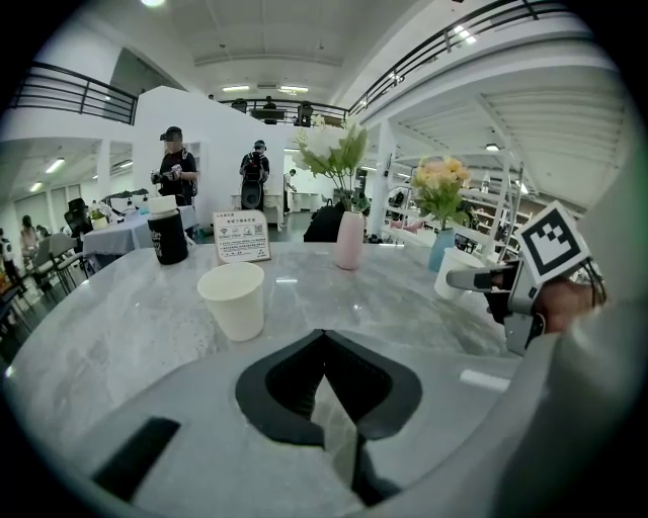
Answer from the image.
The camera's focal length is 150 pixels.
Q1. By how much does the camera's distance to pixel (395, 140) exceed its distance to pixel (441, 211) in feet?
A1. 6.8

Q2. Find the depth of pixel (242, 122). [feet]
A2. 7.7

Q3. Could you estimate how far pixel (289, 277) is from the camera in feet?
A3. 1.0

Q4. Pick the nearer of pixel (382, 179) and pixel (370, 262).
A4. pixel (370, 262)

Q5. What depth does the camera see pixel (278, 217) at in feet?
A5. 10.0

